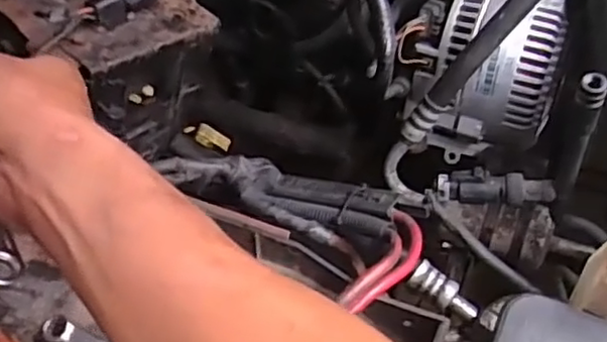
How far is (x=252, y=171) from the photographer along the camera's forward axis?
0.492 m

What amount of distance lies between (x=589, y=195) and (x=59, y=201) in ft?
2.159

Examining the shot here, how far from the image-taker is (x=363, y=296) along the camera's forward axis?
0.383 metres

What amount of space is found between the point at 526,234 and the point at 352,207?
6.02 inches

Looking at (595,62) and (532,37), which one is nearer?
(595,62)

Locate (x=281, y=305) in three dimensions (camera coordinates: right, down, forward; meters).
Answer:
(-0.007, 0.047, 0.237)

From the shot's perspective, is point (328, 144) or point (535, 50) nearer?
point (535, 50)

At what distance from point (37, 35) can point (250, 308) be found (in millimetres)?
302

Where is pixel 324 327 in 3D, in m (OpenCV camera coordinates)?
(0.007, 0.053, 0.225)

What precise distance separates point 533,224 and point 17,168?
37.1 cm

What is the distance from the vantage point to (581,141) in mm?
391

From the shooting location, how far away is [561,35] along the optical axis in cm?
50.6

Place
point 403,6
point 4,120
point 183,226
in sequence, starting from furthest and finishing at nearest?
point 403,6
point 4,120
point 183,226

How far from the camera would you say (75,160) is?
0.958 feet

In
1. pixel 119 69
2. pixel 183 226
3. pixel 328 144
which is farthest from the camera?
pixel 328 144

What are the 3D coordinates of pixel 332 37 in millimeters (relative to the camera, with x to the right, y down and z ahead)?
(27, -122, 618)

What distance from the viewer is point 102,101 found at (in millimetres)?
455

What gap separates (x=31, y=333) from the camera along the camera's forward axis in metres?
0.459

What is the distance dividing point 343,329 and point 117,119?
11.33 inches

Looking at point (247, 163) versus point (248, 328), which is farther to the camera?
point (247, 163)

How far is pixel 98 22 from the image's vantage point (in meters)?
0.471

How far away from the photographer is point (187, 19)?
0.511 meters

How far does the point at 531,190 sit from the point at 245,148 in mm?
433
